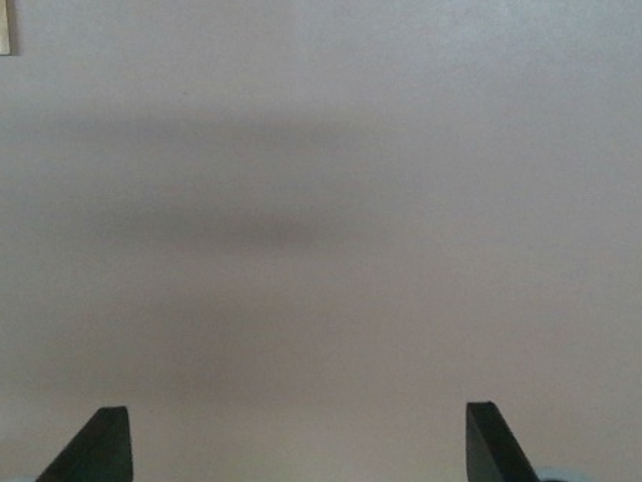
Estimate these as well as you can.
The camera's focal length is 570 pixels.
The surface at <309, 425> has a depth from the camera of 68.6 cm.
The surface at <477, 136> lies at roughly 55.9 cm from the camera.
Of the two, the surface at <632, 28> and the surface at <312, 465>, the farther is the surface at <312, 465>.
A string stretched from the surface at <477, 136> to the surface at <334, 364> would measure 29.8 cm.
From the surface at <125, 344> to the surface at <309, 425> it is 23.5 cm.
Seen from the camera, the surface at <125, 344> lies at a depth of 67.9 cm.
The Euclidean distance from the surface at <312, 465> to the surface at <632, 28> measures 58.9 cm.
